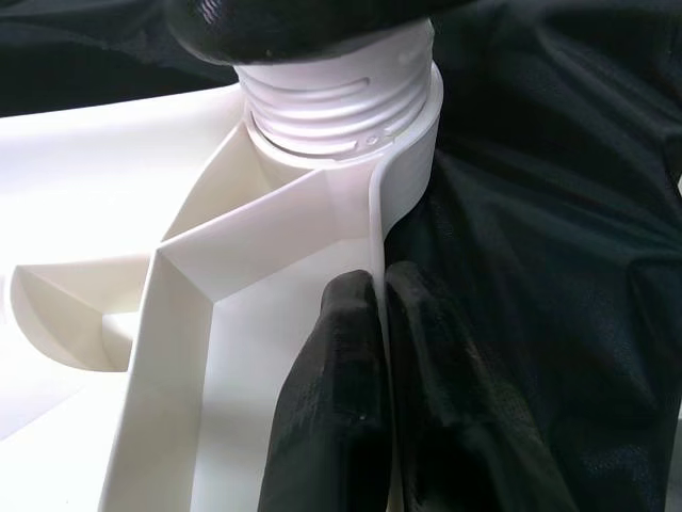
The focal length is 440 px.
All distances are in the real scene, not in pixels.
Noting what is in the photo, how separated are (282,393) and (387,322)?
2.3 cm

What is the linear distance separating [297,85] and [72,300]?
0.107 metres

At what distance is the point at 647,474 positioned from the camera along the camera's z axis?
9.9 centimetres

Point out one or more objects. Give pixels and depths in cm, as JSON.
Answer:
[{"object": "threaded socket", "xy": [341, 107], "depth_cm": 9.6}]

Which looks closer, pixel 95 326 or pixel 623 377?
pixel 623 377

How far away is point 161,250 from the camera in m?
0.118

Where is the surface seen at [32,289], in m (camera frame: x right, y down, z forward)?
(-0.097, 0.011, 0.133)

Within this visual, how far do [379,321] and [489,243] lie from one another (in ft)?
0.217

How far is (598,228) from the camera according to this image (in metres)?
0.129

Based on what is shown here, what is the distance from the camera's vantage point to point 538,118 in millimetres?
147

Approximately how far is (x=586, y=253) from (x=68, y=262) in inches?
6.23

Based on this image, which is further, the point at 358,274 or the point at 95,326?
the point at 95,326

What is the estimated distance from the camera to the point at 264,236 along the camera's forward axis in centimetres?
12.6

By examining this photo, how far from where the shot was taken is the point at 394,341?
0.073 meters

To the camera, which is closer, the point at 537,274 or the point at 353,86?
the point at 353,86

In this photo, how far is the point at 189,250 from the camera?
4.74 inches

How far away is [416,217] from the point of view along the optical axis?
0.139 m

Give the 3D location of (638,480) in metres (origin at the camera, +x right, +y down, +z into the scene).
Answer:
(0.067, 0.052, 0.099)
